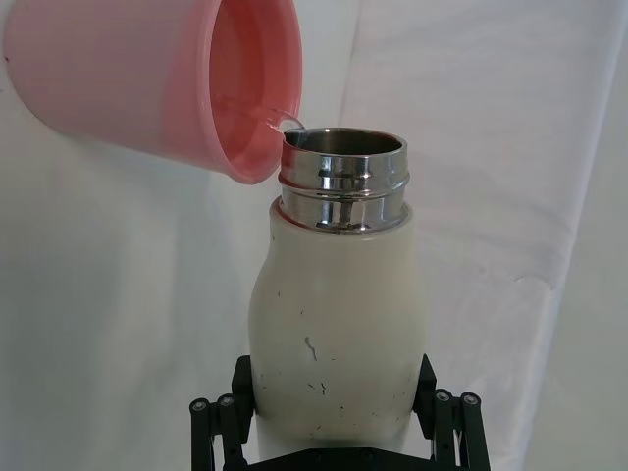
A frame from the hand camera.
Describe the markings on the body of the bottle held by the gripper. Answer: It has small dark scuffs and specks scattered over its surface.
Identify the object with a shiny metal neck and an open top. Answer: It is an insulated bottle, or thermos, with its lid off.
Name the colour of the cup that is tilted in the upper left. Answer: Pink
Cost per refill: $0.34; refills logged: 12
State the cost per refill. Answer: $0.34
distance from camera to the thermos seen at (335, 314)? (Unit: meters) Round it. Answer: I'd estimate 0.13m.
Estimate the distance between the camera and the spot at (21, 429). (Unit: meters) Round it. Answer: It's roughly 0.15m from the lens.
